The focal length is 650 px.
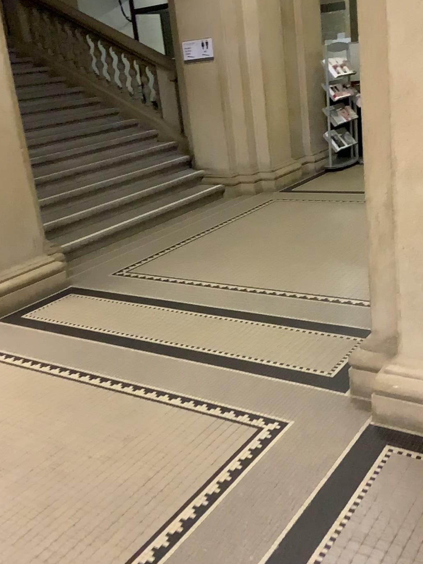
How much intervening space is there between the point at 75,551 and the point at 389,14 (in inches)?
89.5

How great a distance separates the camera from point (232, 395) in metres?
3.27

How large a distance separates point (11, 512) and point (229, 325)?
1896 millimetres

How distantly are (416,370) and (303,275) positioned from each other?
1.94 m

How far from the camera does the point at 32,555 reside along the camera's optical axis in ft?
7.71

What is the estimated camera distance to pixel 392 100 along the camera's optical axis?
253 cm

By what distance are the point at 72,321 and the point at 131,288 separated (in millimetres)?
679

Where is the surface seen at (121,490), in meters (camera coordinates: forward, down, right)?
(2.63, 0.83, -0.35)

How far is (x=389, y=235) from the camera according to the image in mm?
2757

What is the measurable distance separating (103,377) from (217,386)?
2.21 ft

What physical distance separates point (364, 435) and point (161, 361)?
1.34m

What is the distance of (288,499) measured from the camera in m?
2.45

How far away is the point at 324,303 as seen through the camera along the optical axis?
4230 millimetres

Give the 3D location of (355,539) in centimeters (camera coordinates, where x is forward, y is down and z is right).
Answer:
(223, 87, 49)

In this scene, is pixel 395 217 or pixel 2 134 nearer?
pixel 395 217

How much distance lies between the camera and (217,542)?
2293mm

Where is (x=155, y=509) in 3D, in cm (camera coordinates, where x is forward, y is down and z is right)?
(250, 85, -21)

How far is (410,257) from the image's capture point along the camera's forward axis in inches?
104

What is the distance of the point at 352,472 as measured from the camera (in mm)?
2576
